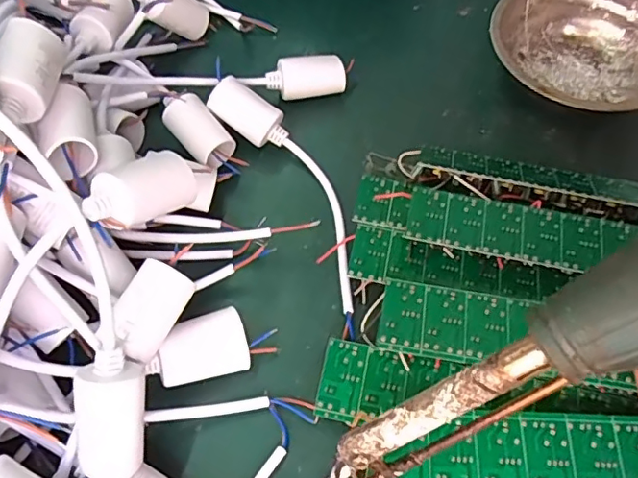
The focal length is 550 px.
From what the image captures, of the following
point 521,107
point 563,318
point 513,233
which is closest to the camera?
point 563,318

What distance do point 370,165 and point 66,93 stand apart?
184 millimetres

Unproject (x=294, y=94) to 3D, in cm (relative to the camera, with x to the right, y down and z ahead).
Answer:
(-1.7, -10.1, 38.7)

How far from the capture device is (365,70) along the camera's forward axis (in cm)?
41.7

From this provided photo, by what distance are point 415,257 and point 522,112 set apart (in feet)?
0.502

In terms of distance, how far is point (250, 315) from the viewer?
312mm

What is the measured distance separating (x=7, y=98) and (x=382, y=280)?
201mm

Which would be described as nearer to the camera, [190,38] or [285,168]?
[285,168]

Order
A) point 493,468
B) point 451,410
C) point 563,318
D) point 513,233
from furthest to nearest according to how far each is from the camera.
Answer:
point 513,233
point 493,468
point 451,410
point 563,318

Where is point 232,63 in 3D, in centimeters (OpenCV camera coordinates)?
(-6.9, -14.0, 44.2)

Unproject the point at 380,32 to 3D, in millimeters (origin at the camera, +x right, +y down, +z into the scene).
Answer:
(49, -167, 446)

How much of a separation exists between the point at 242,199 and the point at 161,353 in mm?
131

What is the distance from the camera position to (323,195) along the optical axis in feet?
1.150

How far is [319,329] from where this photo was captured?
304mm

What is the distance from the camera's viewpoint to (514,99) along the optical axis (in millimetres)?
392

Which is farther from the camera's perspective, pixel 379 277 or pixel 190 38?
pixel 190 38

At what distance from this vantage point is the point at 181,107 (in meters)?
0.344

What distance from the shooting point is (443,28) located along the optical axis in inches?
17.41

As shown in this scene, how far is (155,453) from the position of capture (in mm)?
268

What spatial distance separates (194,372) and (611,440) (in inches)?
7.62

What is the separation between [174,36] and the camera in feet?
1.373

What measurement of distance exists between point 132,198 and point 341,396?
0.137m

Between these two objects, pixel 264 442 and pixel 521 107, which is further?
pixel 521 107
